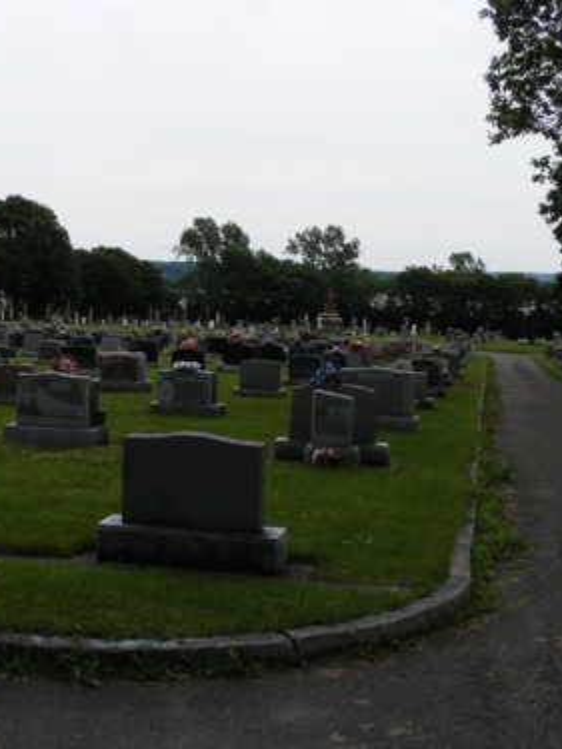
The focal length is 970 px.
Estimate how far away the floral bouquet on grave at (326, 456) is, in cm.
1282.8
